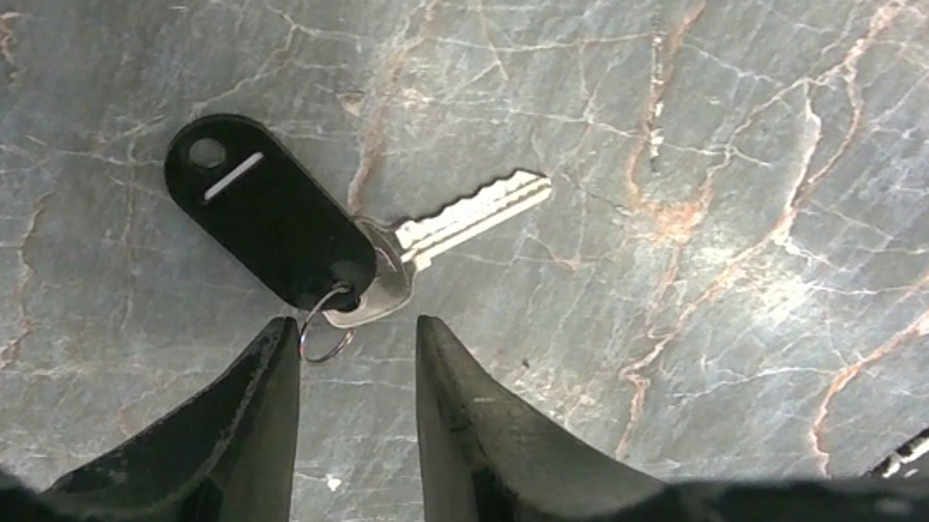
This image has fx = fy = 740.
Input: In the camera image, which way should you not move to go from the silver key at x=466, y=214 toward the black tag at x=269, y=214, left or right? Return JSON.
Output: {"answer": "right"}
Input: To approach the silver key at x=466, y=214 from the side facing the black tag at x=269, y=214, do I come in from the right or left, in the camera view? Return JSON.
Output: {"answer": "left"}
